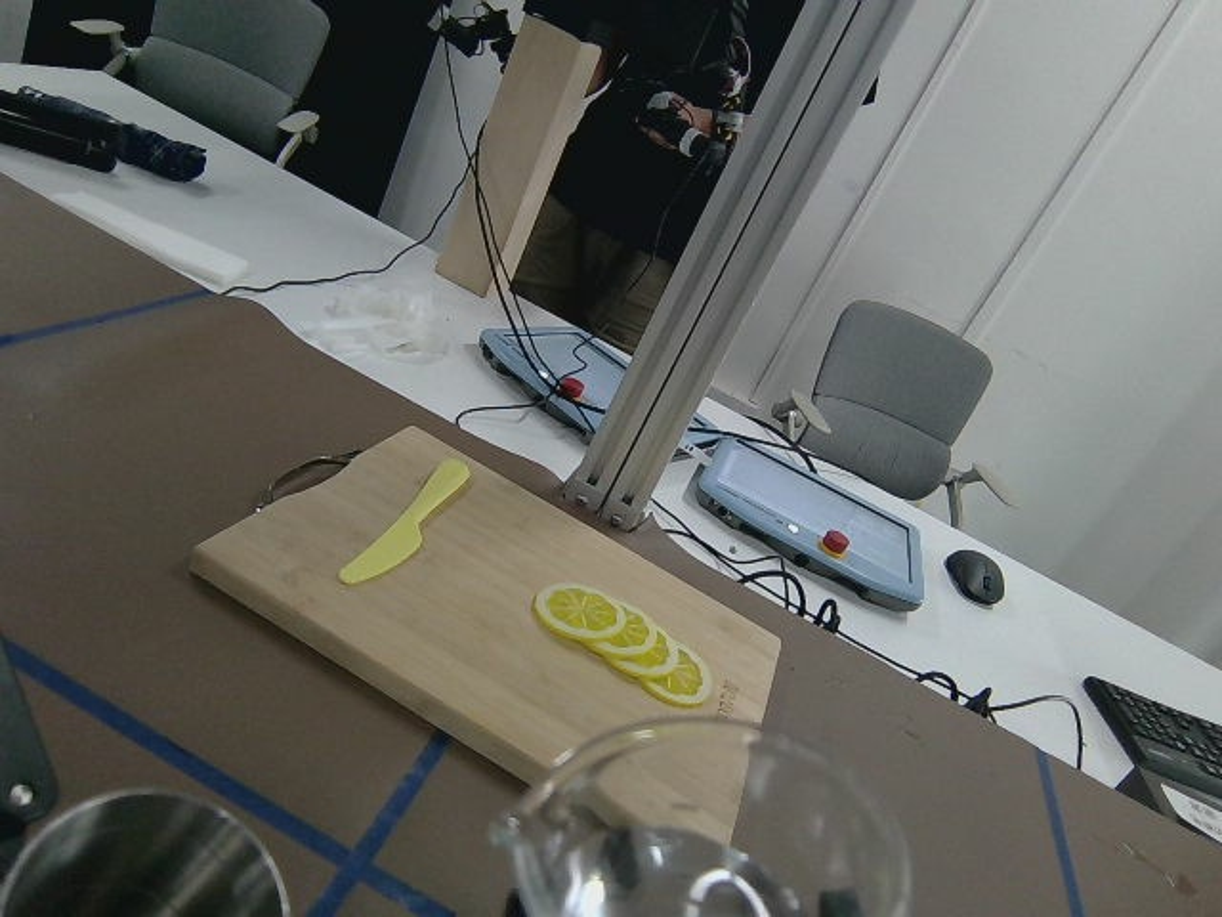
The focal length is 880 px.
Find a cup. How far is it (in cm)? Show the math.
Pixel: (134, 860)
Edge pixels: (20, 853), (268, 853)
Size in the image = 268 − 20 = 248 px
Real size ≈ 4.8 cm
Depth = focal length × real size ÷ size in the image = 880 × 4.8 ÷ 248 = 17.0 cm
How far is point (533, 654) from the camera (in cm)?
52.2
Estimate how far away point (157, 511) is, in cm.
51.9
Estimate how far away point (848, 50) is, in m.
0.56
